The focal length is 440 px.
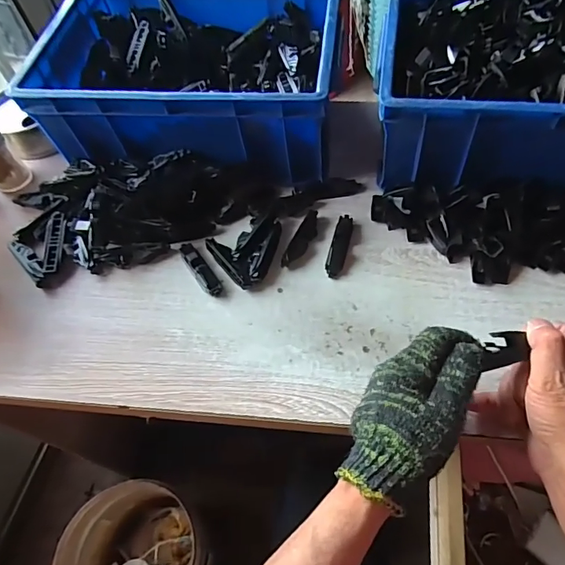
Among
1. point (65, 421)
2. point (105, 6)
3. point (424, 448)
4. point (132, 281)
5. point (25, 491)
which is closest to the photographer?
point (424, 448)

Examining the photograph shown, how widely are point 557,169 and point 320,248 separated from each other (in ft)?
0.874

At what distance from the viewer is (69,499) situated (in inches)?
42.45

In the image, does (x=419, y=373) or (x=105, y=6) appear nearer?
(x=419, y=373)

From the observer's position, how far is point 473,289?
1.470 feet

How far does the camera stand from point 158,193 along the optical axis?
1.677 feet

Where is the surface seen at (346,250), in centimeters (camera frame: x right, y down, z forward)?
(7.3, -3.5, 49.2)

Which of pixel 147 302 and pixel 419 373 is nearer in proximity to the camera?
pixel 419 373

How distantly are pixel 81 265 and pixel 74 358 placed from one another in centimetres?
11.0

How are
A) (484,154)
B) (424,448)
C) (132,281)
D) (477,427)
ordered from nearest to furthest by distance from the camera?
(424,448) → (477,427) → (484,154) → (132,281)

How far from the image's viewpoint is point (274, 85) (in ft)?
1.822

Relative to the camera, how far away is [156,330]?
1.539ft

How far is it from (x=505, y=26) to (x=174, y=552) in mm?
1079

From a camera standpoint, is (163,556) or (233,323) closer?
(233,323)

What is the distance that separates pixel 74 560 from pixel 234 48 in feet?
3.076

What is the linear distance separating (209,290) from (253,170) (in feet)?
0.520

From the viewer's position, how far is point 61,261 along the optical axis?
51.7 cm

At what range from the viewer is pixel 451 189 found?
485mm

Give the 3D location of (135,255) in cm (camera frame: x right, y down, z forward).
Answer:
(-16.4, -3.0, 51.3)

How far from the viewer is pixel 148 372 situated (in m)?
0.443

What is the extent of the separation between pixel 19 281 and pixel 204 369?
0.254m

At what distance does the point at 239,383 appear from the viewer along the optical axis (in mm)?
425

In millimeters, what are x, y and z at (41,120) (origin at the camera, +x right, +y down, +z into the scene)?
(-268, -181, 527)
